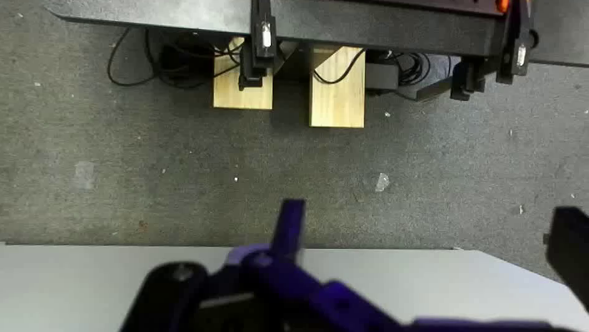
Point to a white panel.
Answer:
[53, 303]

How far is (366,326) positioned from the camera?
8.5 centimetres

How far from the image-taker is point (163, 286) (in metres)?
0.105

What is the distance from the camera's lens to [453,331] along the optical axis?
94mm

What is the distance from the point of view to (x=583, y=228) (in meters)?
0.132

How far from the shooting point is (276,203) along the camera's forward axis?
127.1 cm
